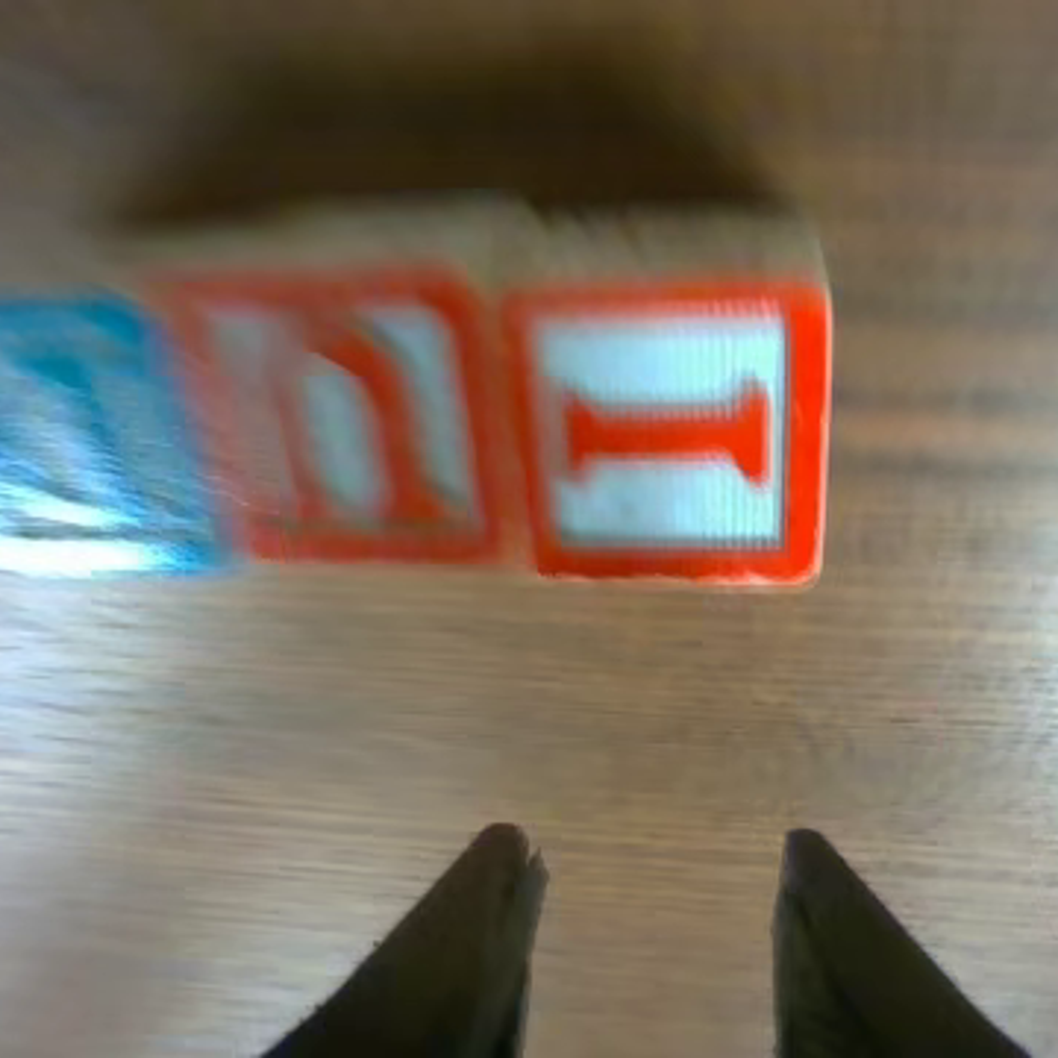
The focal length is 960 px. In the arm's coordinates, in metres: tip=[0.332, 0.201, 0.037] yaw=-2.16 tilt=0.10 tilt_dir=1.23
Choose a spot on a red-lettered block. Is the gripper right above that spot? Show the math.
Red-lettered block: pixel (671, 371)
Where the gripper would land: (680, 629)
Offset right in the image ≈ 0.001 m
Offset up in the image ≈ 0.047 m
Image right, in the arm's axes = (cos(yaw), sin(yaw)) = (cos(-2.16), sin(-2.16)) = (-0.556, -0.831)
Image up, in the arm's axes = (-sin(yaw), cos(yaw)) = (0.831, -0.556)
Move = offset right × image right + offset up × image up = 0.001 × (-0.556, -0.831) + 0.047 × (0.831, -0.556) = (0.039, -0.027) m
Goal = tip + move = (0.332, 0.201) + (0.039, -0.027) = (0.371, 0.174) m
Length of the move = √(0.039² + (-0.027)²) = 0.047 m
Lined up (within 0.02 m)? 0.047 ≥ 0.02, so no
